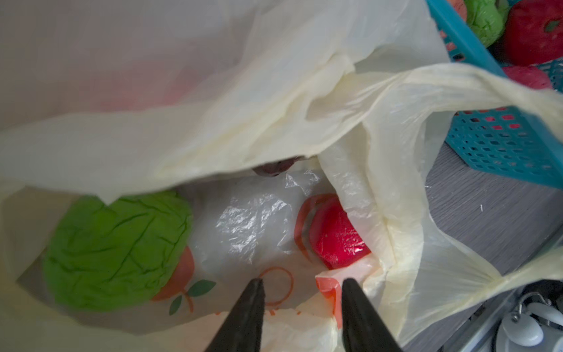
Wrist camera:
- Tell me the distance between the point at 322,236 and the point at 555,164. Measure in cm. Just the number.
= 18.6
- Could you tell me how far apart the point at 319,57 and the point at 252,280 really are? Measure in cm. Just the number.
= 8.2
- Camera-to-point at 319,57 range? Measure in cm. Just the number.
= 6.7
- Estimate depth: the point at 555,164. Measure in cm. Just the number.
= 15.6
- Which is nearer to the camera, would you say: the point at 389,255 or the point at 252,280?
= point at 252,280
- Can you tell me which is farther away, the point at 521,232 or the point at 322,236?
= point at 521,232
